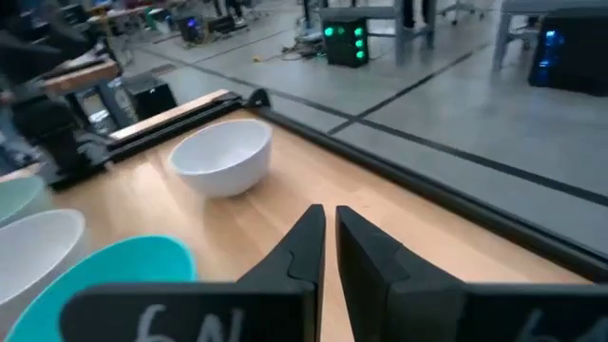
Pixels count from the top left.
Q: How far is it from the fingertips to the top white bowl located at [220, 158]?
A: 44.8cm
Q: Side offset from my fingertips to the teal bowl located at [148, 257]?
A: Left: 16.7cm
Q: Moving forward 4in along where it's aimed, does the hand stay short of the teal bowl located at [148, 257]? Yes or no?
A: Yes
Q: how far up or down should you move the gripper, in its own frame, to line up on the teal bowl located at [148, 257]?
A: Down: 13.7cm
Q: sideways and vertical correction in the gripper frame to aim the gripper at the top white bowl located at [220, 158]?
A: Left: 15.2cm; down: 11.2cm
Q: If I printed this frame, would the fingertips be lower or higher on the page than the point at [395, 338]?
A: Higher
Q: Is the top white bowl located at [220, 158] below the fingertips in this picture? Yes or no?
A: No
